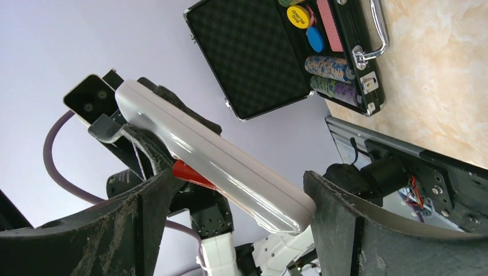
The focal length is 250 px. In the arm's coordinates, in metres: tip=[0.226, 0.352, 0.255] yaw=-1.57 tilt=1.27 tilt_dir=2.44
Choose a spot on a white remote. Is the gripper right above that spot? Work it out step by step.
White remote: pixel (277, 203)
Spot straight below the gripper: right of the image
Error right in the image ≈ 0.010 m, ignoring height (the point only appears left of the landing spot because of the viewpoint)
Error up in the image ≈ 0.042 m
Image right, in the arm's axes = (cos(yaw), sin(yaw)) = (cos(-1.57), sin(-1.57)) = (0.001, -1.000)
Image up, in the arm's axes = (-sin(yaw), cos(yaw)) = (1.000, 0.001)
Move = error right × image right + error up × image up = 0.010 × (0.001, -1.000) + 0.042 × (1.000, 0.001) = (0.042, -0.010) m
Goal = tip + move = (0.226, 0.352) + (0.042, -0.010) = (0.268, 0.342) m
Length of the move = √(0.042² + (-0.010)²) = 0.043 m
Lined up (within 0.02 m)? 0.043 ≥ 0.02, so no
